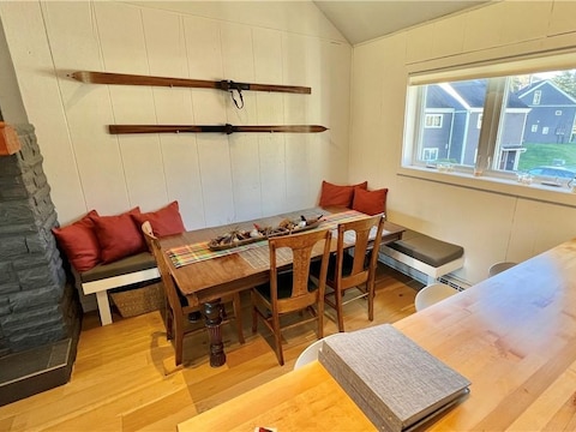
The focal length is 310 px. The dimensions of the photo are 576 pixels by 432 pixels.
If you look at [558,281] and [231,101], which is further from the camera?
[231,101]

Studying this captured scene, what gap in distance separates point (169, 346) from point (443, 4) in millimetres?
3169

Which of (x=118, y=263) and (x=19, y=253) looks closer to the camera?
(x=19, y=253)

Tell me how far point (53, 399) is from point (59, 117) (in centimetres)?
180

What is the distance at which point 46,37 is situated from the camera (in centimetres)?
223

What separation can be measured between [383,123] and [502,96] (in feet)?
3.68

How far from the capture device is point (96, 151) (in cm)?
251

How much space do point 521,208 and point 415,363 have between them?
1.85 meters

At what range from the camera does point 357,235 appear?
2.01 meters

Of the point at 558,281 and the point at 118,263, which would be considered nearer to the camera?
the point at 558,281

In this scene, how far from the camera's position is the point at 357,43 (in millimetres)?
3169

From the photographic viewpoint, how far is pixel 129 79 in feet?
8.06

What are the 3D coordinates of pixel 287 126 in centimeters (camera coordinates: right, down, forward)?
(2, -89, 310)

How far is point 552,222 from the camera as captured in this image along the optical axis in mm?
1804

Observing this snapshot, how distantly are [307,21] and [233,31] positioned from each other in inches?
30.4

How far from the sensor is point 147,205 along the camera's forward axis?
2746 millimetres

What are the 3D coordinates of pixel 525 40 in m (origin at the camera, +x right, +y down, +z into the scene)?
(1.53, -1.13, 1.80)

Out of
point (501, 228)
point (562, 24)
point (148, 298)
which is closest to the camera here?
point (562, 24)

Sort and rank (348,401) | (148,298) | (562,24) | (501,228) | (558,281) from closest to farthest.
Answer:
(348,401)
(558,281)
(562,24)
(501,228)
(148,298)

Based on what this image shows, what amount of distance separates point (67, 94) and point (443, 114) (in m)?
2.90

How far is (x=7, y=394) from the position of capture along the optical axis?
1.87m

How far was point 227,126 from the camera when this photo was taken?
2.80m

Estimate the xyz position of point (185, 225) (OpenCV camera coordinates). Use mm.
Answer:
(-897, 82, 2918)
